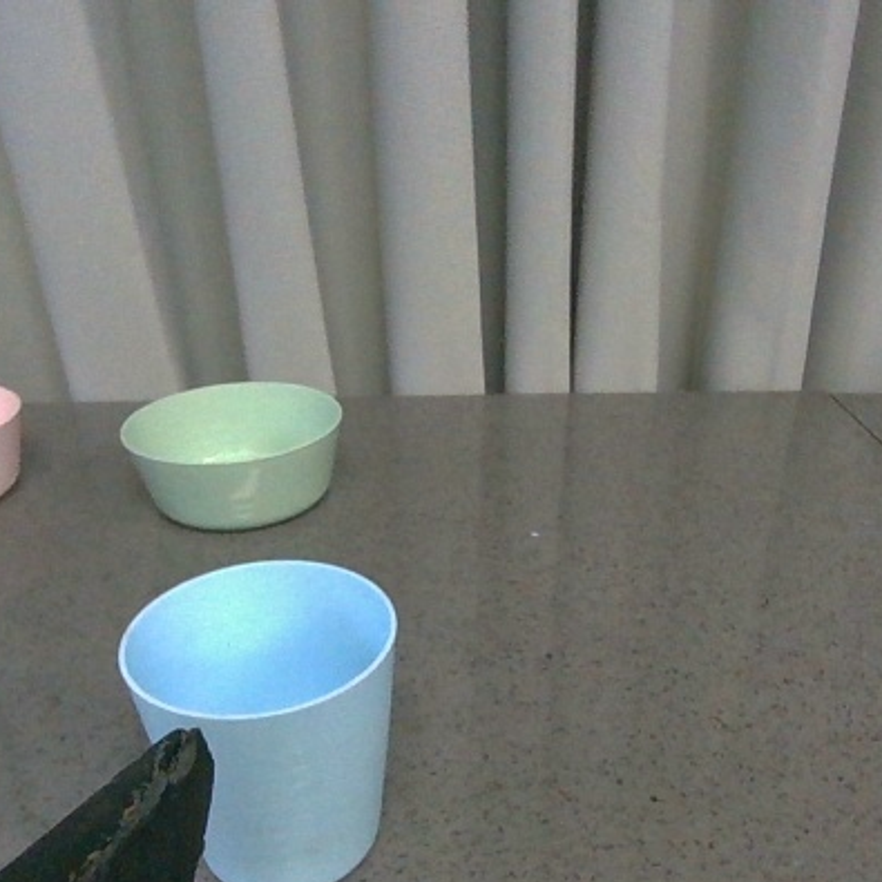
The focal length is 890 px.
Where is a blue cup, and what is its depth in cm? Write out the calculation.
Location: (264, 657)
Edge pixels: (227, 567), (351, 869)
Apparent span = sqrt((351 - 227)^2 + (869 - 567)^2) = 326 px
Physical span ≈ 10.1 cm
Distance from the camera = focal length * physical span / apparent span = 890 * 10.1 / 326 = 27.6 cm
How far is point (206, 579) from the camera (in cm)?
27.6
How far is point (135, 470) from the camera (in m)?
0.537
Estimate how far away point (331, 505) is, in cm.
49.6
